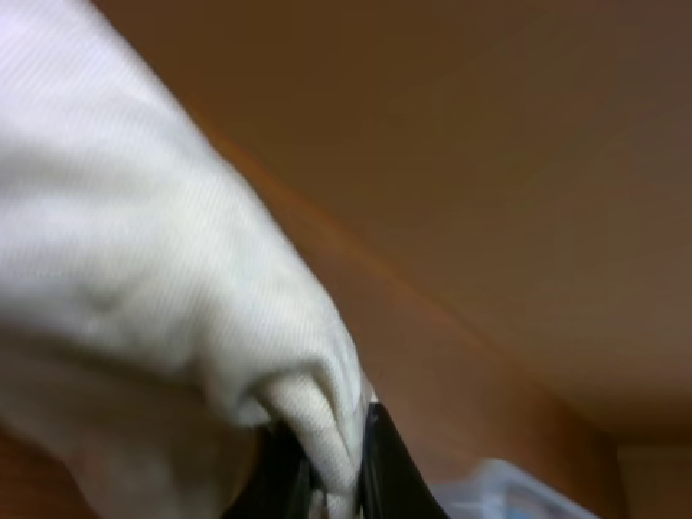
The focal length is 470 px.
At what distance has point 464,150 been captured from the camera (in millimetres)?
373

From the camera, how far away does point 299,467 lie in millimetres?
69

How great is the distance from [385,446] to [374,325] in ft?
1.254

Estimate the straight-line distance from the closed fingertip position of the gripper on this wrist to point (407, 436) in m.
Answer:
0.374

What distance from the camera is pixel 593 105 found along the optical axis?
12.80 inches

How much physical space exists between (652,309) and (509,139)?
325 mm

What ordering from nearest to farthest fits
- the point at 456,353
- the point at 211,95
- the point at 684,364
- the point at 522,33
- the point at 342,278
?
the point at 522,33 < the point at 211,95 < the point at 342,278 < the point at 456,353 < the point at 684,364

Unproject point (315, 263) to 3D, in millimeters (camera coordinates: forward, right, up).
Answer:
(415, -27, -3)

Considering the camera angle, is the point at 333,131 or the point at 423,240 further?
the point at 423,240

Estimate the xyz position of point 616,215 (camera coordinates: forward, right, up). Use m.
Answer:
(0.414, 0.239, 0.039)

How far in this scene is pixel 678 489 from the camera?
3.022 ft

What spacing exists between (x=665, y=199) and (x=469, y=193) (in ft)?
0.526

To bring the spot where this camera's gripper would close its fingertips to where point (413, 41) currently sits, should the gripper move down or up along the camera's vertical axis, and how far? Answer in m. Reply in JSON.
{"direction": "up", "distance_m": 0.175}

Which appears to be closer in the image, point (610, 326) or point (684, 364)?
point (610, 326)

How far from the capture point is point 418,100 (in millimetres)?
339

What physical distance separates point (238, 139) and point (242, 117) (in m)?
0.022

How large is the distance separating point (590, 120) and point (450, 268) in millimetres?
220

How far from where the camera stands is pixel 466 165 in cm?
38.6

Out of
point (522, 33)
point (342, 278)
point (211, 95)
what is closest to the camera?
point (522, 33)

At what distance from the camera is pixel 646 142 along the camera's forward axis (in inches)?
13.59

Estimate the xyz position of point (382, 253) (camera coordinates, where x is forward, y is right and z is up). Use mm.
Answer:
(503, 39, 7)

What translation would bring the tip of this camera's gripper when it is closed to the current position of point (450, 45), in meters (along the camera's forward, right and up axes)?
(0.206, 0.069, 0.172)

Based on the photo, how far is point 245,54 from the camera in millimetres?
324

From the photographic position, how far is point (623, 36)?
0.283m

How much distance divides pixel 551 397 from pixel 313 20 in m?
0.699

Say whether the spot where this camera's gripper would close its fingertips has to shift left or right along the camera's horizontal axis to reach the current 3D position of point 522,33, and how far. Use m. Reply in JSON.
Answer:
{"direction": "right", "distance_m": 0.111}

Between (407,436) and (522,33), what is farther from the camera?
(407,436)
